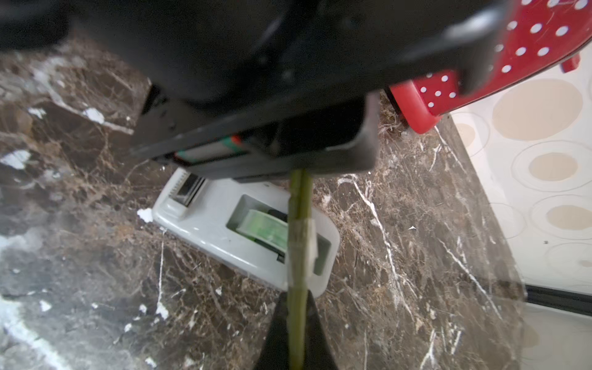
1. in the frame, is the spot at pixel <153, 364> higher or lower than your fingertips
In the frame, the spot at pixel <153, 364> appears lower than the fingertips.
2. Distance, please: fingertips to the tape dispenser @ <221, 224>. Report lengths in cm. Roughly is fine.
6 cm in a straight line.
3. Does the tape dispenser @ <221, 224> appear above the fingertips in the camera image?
Yes.
